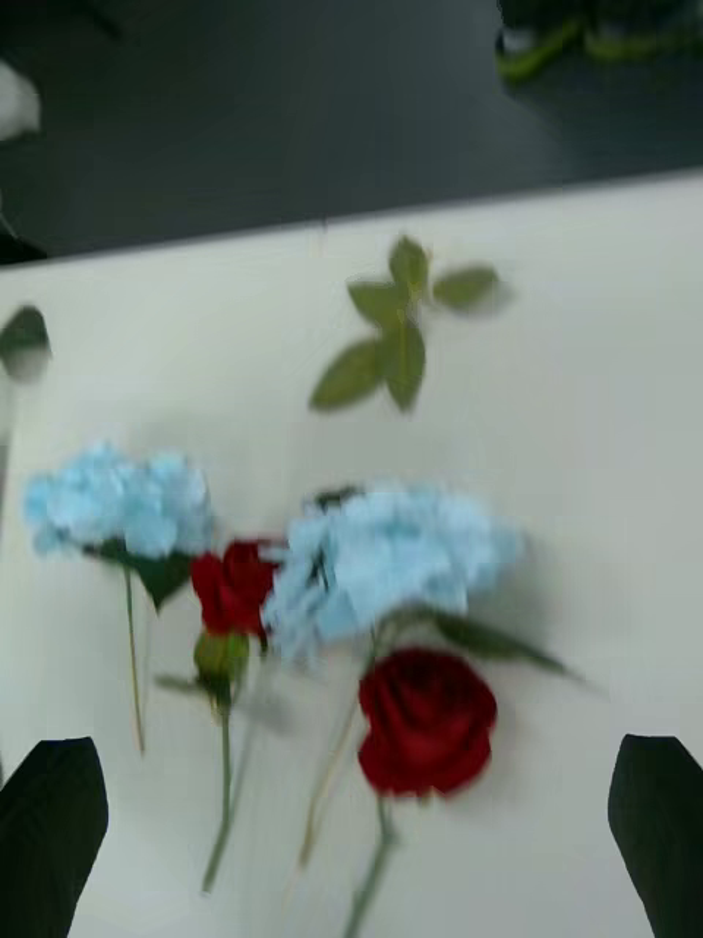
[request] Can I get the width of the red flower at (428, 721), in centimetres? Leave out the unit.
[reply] 7
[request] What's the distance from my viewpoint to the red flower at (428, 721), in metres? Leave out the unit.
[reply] 0.33
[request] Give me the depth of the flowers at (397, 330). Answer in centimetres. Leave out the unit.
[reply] 41
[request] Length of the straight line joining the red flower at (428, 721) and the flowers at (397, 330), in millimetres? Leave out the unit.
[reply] 255
